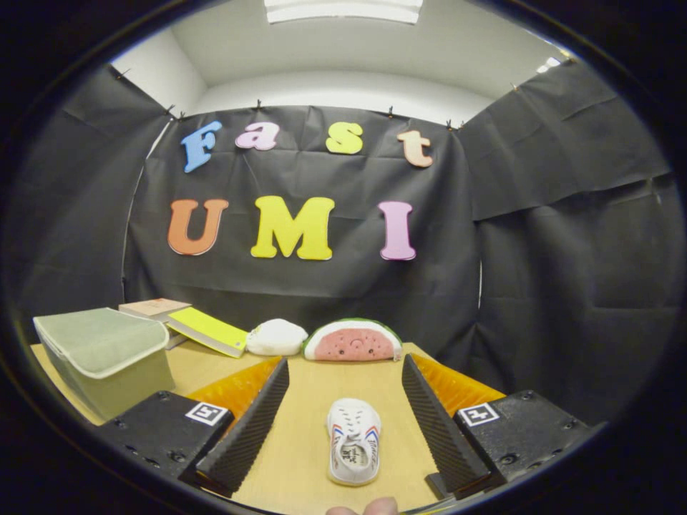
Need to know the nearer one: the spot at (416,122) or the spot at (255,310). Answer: The spot at (255,310).
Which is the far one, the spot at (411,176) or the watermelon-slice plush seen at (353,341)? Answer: The spot at (411,176).
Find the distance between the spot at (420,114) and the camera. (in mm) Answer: About 1133 millimeters.
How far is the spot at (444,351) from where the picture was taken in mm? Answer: About 949 millimeters.
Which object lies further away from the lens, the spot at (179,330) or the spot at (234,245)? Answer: The spot at (234,245).
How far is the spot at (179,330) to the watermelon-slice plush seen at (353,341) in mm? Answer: About 531 millimeters.
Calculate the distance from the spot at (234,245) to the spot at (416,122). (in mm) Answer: About 1280 millimeters.
